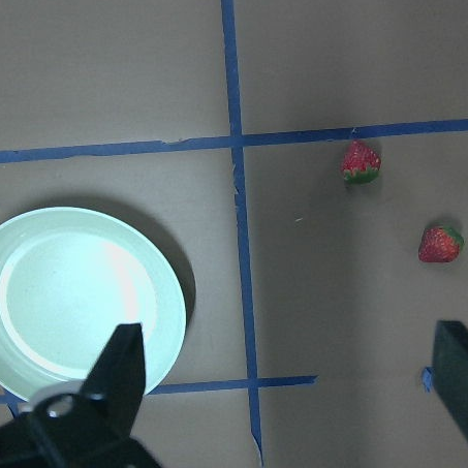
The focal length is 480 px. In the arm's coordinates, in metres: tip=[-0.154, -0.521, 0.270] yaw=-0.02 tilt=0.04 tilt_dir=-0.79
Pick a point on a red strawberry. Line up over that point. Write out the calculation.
Red strawberry: at (441, 246)
Spot straight below the gripper: (263, 190)
Offset right in the image ≈ 0.148 m
Offset up in the image ≈ -0.047 m
Image right, in the arm's axes = (cos(yaw), sin(yaw)) = (cos(-0.02), sin(-0.02)) = (1.000, -0.020)
Image up, in the arm's axes = (-sin(yaw), cos(yaw)) = (0.020, 1.000)
Move = offset right × image right + offset up × image up = 0.148 × (1.000, -0.020) + (-0.047) × (0.020, 1.000) = (0.147, -0.050) m
New position = tip + move = (-0.154, -0.521) + (0.147, -0.050) = (-0.007, -0.571) m
Length of the move = √(0.147² + (-0.050)²) = 0.155 m
Lined up before moving (within 0.02 m)? 0.155 ≥ 0.02, so no
